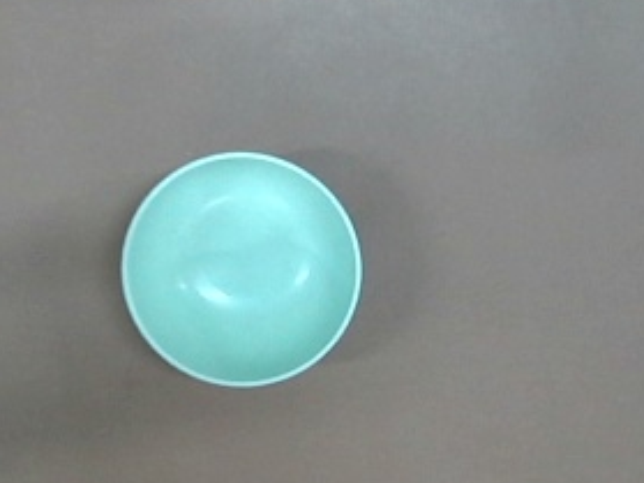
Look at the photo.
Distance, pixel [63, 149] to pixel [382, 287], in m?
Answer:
0.211 m
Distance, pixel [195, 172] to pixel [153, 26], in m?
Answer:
0.088 m
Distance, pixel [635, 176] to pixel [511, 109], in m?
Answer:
0.087 m
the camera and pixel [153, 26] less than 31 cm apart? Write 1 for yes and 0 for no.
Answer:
0
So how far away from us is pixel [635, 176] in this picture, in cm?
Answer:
54.8 cm
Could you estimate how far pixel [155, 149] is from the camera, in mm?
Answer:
538 mm
